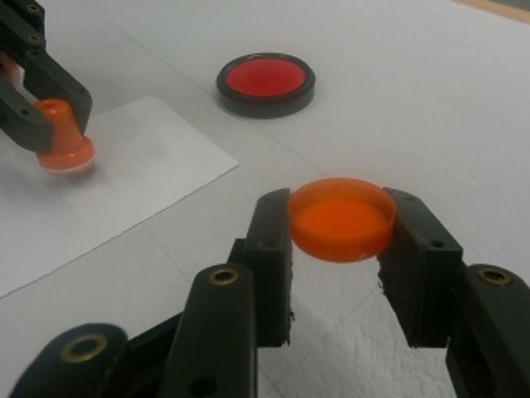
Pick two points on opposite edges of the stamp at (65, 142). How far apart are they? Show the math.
True size ≈ 3.5 cm
Edges: (64, 101), (66, 172)
Size in the image = sqrt((66 - 64)^2 + (172 - 101)^2) = 71 px
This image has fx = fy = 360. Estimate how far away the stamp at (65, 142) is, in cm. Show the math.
Depth = focal length * true size / size in the image = 360 * 3.5 / 71 = 17.7 cm
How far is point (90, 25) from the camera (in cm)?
33.8
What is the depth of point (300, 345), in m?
0.137
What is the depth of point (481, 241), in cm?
17.1
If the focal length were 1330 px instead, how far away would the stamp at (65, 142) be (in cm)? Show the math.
Depth = focal length * true size / size in the image = 1330 * 3.5 / 71 = 65.6 cm
